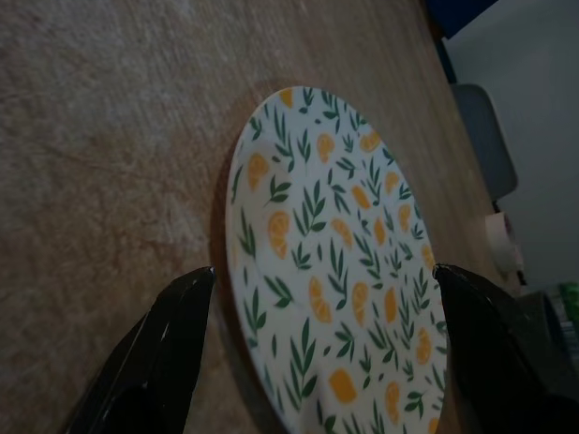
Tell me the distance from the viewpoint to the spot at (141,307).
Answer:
about 10.3 centimeters
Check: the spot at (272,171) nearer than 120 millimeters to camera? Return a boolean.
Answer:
false
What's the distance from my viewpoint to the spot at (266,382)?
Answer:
about 11.7 centimeters
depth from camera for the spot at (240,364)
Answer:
about 12.5 centimeters
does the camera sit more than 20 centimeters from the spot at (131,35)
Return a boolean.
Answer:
false
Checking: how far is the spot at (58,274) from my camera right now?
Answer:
about 8.8 centimeters
